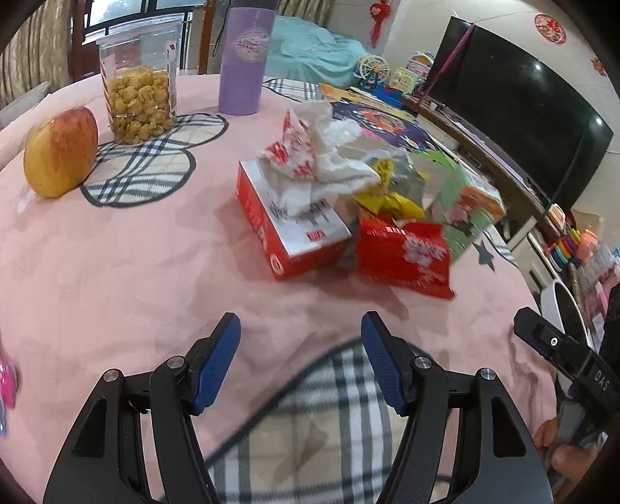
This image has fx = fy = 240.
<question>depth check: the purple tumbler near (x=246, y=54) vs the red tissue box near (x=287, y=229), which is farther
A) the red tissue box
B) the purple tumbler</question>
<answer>B) the purple tumbler</answer>
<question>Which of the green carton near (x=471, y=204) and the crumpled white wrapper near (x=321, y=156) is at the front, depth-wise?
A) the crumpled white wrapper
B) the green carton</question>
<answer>A) the crumpled white wrapper</answer>
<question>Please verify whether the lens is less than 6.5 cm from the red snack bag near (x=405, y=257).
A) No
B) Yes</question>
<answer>A) No</answer>
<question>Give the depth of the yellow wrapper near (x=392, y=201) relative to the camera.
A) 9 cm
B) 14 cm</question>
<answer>B) 14 cm</answer>
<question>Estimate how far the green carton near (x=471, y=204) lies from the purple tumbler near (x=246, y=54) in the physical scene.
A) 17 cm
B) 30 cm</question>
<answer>B) 30 cm</answer>
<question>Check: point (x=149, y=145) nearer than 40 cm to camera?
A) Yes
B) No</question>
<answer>A) Yes</answer>
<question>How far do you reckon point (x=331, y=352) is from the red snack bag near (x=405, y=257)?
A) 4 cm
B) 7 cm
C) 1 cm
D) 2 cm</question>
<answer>B) 7 cm</answer>
